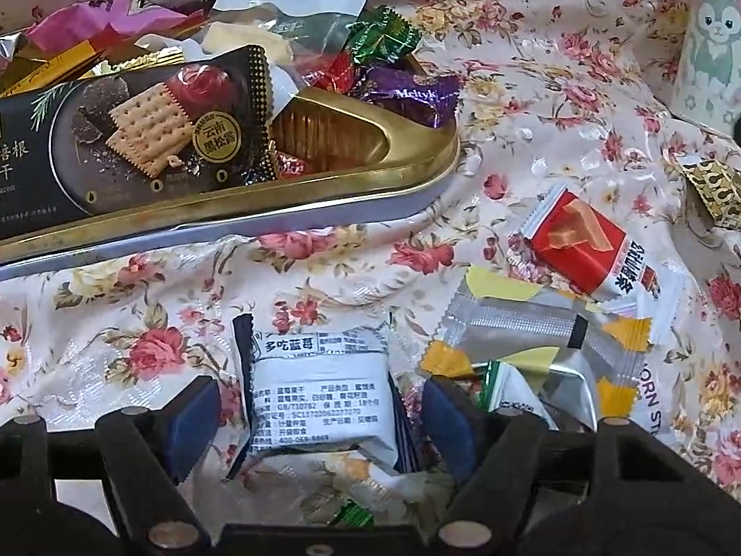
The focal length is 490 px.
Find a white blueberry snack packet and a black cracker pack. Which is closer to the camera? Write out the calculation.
White blueberry snack packet: at (324, 393), depth ~ 13.9 cm
Black cracker pack: at (106, 141), depth ~ 16.2 cm
Comparison: 13.9 < 16.2
Answer: white blueberry snack packet
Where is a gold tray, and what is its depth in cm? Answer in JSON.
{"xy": [383, 174], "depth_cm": 17.8}
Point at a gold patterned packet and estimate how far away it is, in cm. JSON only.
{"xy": [727, 194], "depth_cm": 20.0}
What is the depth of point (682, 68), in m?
0.265
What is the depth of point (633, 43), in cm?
30.9
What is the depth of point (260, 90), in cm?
18.1
